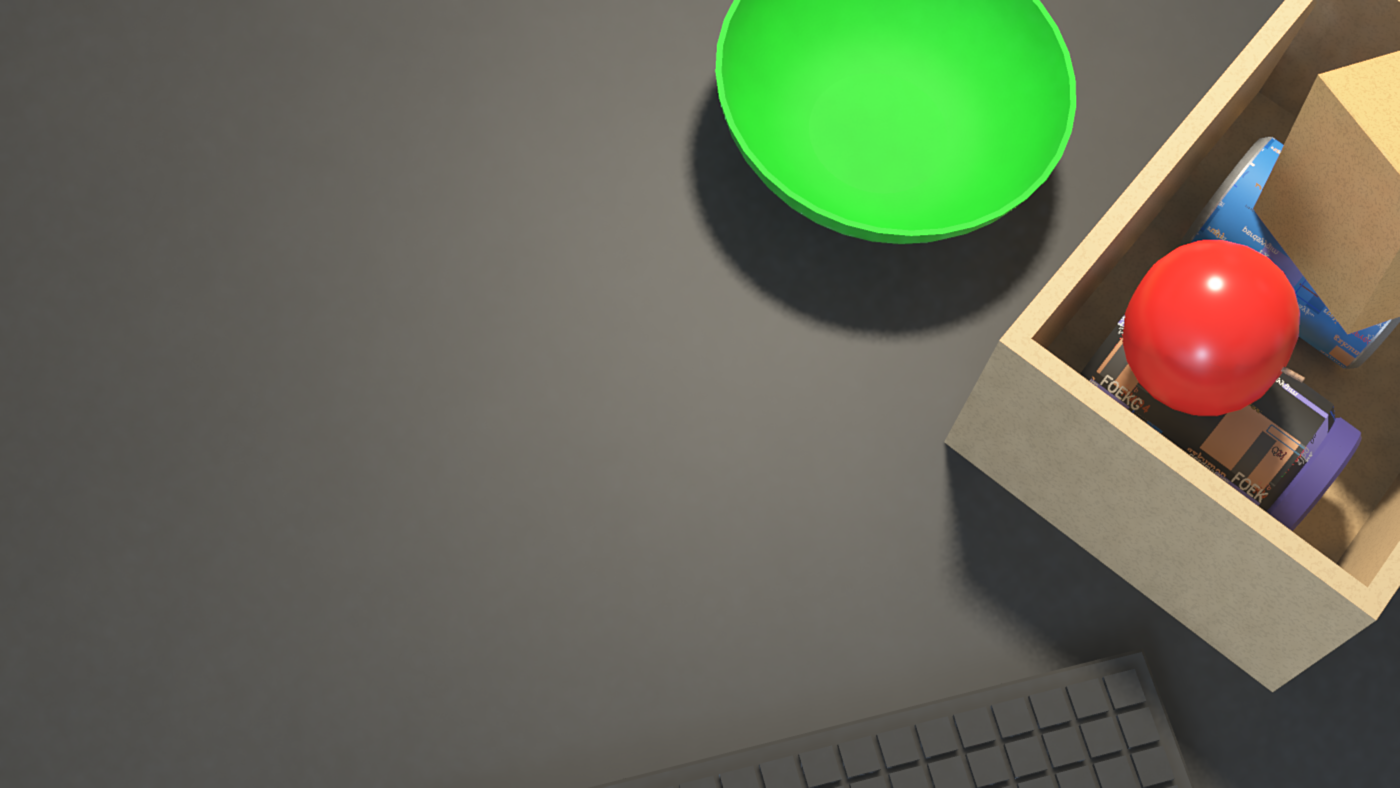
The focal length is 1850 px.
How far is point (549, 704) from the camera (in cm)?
86.6
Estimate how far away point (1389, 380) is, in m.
0.971
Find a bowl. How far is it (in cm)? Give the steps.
Pixel: (897, 109)
Edges: (727, 122), (1072, 122)
Apparent span = 1072 − 727 = 345 px
Real span ≈ 17.9 cm
Depth = focal length × real span / apparent span = 1850 × 17.9 / 345 = 96.0 cm
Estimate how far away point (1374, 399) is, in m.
0.965
